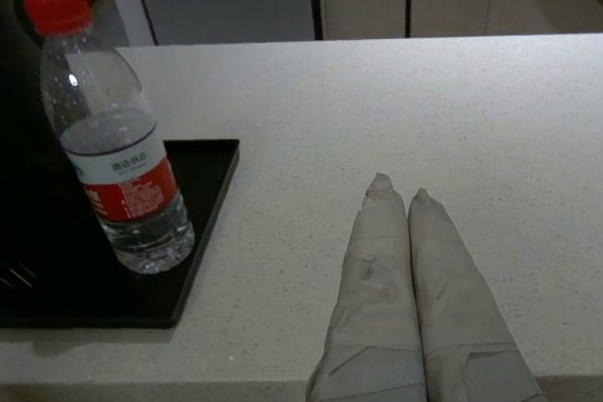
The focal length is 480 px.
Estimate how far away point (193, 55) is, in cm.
71.4
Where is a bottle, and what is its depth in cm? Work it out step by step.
Position in the image: (93, 97)
Edges: (61, 146), (150, 107)
Size in pixels = sqrt((150 - 61)^2 + (146 - 107)^2) = 97 px
Actual size: about 6.2 cm
Distance from the camera = focal length * actual size / size in pixels = 480 * 6.2 / 97 = 30.7 cm
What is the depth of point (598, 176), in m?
0.472
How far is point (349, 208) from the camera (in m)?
0.450
